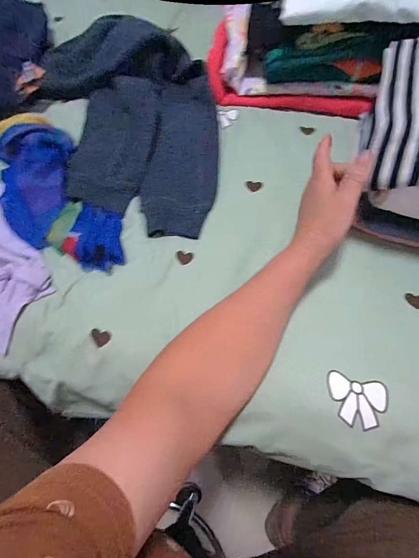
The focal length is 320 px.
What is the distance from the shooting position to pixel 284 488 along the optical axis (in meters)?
0.66

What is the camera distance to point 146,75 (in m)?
0.57

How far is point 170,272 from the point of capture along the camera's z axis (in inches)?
16.88

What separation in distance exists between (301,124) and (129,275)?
1.246 ft

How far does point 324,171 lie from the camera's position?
37.2cm

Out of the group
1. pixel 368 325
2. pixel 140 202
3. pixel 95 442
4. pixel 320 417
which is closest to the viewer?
pixel 95 442

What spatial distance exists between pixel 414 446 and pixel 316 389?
0.349 ft

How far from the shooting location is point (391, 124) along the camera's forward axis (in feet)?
1.14

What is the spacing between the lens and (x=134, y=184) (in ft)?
1.61

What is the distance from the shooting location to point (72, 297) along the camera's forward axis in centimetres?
41.2

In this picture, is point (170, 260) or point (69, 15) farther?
point (69, 15)

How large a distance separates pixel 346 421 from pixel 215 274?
228 mm

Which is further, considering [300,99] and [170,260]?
[300,99]

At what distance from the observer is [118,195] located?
1.581 ft

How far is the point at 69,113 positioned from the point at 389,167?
1.739 feet

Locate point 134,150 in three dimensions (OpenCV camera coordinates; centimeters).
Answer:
(-12.0, -20.8, 50.9)

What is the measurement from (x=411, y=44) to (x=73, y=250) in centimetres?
51.1

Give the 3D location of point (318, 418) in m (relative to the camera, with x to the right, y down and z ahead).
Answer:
(0.118, 0.150, 0.341)

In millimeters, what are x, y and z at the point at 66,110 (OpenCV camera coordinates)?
(-257, -304, 568)

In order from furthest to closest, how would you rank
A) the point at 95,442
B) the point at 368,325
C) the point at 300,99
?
1. the point at 300,99
2. the point at 368,325
3. the point at 95,442

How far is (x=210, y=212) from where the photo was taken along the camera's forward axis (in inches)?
18.44

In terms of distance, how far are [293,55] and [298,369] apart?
18.57 inches

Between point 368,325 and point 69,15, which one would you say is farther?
point 69,15
